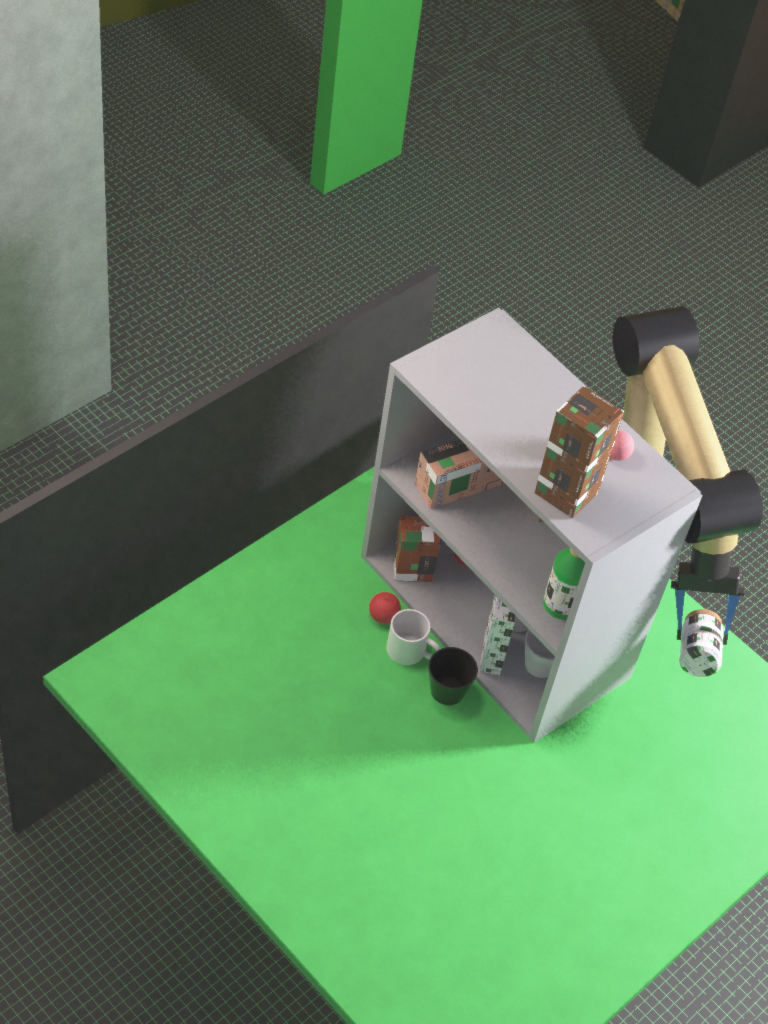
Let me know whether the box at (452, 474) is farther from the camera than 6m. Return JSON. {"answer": false}
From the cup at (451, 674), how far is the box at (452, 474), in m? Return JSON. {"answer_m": 0.40}
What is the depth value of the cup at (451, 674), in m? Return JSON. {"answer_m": 3.15}
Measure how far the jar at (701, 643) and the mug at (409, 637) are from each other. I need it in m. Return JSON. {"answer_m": 0.55}
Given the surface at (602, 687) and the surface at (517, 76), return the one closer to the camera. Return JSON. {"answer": "surface at (602, 687)"}
